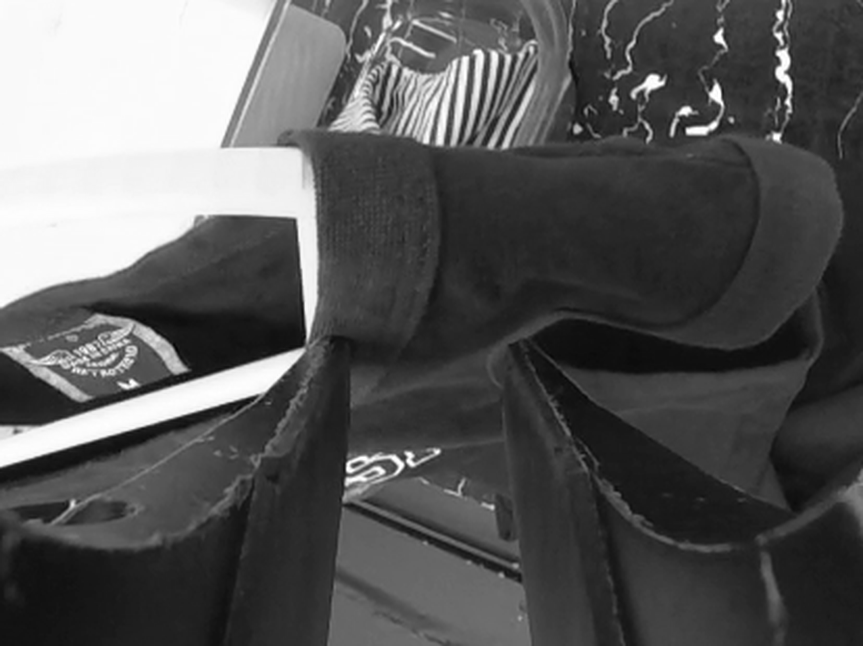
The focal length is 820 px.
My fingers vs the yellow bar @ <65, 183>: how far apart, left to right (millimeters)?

49 mm to the left

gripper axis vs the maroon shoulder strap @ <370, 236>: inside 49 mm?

yes

